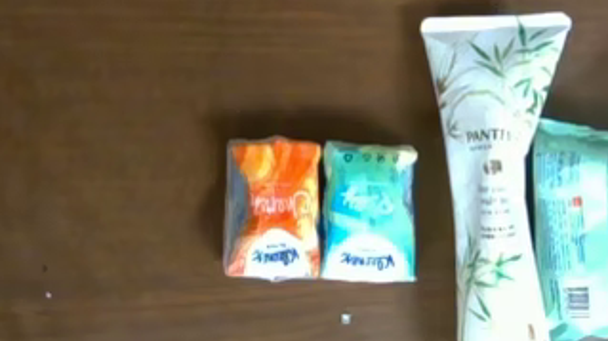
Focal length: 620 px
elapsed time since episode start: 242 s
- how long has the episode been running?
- 242 s
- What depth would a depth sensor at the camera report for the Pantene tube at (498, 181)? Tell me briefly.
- The camera is 12.3 inches from the Pantene tube at (498, 181).
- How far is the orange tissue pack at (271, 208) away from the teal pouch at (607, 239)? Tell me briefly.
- About 7.1 inches.
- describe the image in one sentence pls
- An orange and a teal Kleenex pack sit side by side on a dark brown surface, with a white Pantene tube and a teal packet to their right.
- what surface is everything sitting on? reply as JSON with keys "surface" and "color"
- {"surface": "wood-look tabletop", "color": "dark brown"}
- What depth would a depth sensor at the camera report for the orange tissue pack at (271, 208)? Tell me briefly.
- Close to 12.9 inches.
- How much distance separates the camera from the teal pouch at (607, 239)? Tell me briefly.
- Roughly 13.1 inches from the viewpoint.
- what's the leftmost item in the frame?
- an orange Kleenex tissue pack
